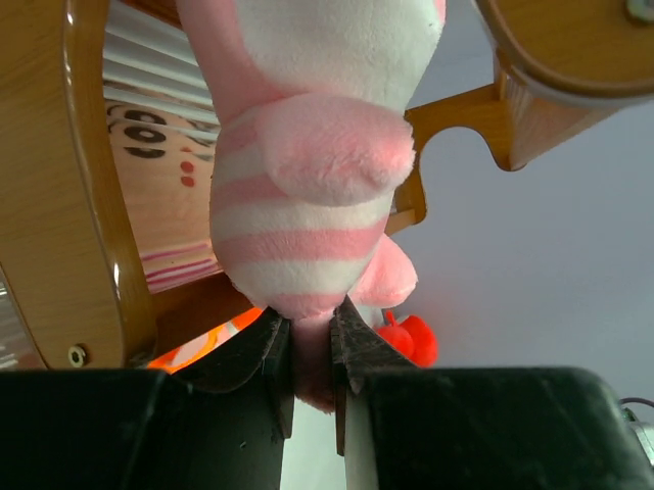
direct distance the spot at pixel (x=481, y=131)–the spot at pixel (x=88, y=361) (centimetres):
49
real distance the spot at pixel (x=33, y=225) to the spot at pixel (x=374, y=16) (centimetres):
11
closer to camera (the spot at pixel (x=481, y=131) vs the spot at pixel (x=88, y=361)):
spot at pixel (x=88, y=361)
